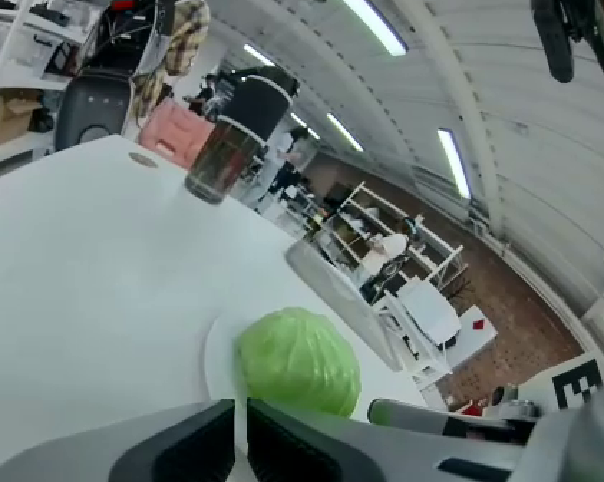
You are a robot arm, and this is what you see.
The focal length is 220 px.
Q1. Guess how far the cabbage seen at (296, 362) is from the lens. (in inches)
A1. Estimated at 4.5 in.

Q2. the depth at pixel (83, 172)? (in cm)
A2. Estimated at 17.7 cm.

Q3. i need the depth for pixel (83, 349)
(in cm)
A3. Pixel (83, 349) sits about 6.6 cm away.

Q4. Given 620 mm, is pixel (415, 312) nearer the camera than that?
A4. no

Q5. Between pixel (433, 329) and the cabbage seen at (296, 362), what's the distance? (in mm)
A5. My estimate is 1609 mm.

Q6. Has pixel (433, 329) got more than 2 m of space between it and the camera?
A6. no

